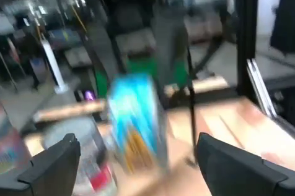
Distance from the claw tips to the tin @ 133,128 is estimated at 3.1 centimetres.
